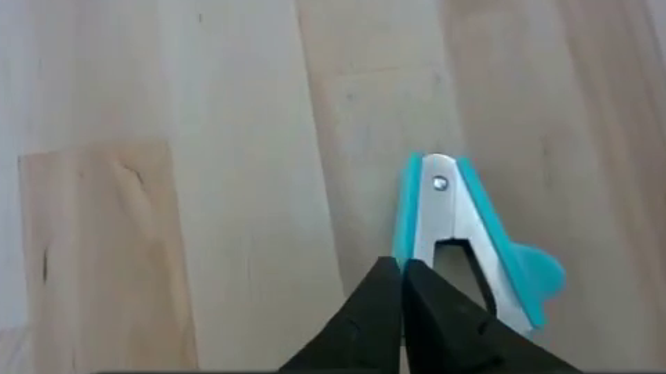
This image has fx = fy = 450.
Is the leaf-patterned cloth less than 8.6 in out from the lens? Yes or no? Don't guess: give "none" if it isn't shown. none
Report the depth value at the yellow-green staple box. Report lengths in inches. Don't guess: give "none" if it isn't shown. none
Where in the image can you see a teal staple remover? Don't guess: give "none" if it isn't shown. (475, 241)
